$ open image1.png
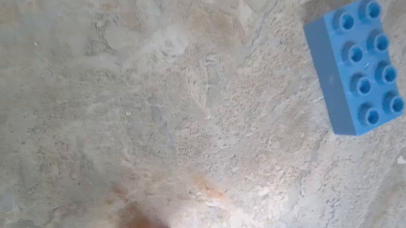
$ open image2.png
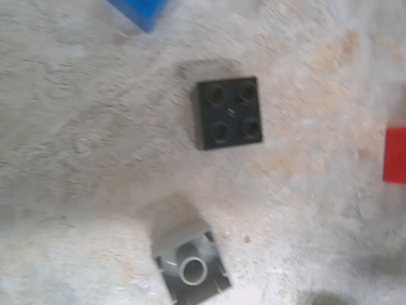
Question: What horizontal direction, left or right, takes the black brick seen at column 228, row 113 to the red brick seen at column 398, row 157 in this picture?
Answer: right

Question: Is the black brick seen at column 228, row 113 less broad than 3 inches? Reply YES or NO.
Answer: YES

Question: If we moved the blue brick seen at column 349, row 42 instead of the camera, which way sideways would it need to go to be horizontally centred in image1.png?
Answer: left

